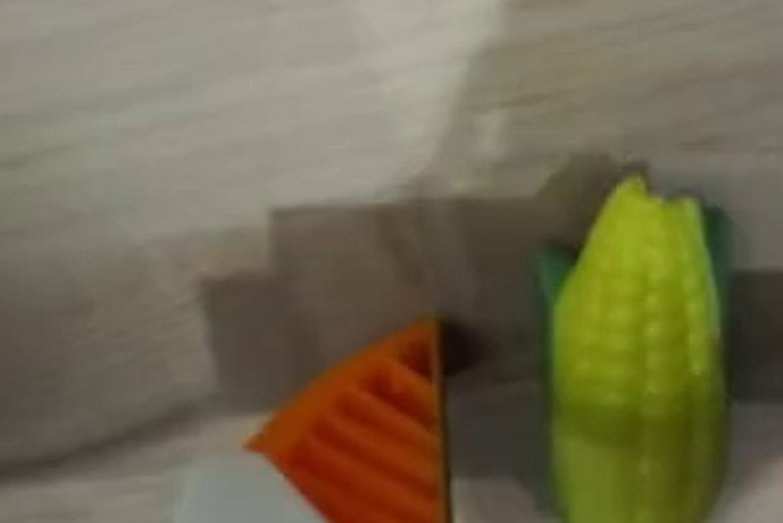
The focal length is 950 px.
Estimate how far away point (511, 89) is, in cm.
16.7
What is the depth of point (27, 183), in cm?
16.9
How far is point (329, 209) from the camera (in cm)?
17.5
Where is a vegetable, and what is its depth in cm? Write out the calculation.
Pixel: (638, 394)
Edge pixels: (550, 389), (724, 383)
Size in the image = √((724 − 550)² + (389 − 383)²) = 174 px
Real size ≈ 3.4 cm
Depth = focal length × real size ÷ size in the image = 950 × 3.4 ÷ 174 = 18.6 cm
